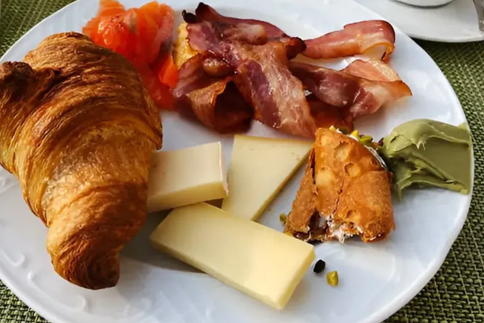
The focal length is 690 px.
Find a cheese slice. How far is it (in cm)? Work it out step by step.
Pixel: (235, 252)
Edge pixels: (160, 223), (301, 276)
Size in pixels = √((301 − 160)² + (276 − 223)²) = 151 px
Real size ≈ 7.4 cm
Depth = focal length × real size ÷ size in pixels = 690 × 7.4 ÷ 151 = 33.8 cm
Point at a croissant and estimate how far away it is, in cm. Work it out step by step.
Pixel: (75, 148)
Edge pixels: (50, 36), (107, 286)
Size in pixels = √((107 − 50)² + (286 − 36)²) = 256 px
Real size ≈ 13.1 cm
Depth = focal length × real size ÷ size in pixels = 690 × 13.1 ÷ 256 = 35.3 cm
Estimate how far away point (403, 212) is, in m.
0.356
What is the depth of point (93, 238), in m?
0.327
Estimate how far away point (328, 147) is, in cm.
36.8
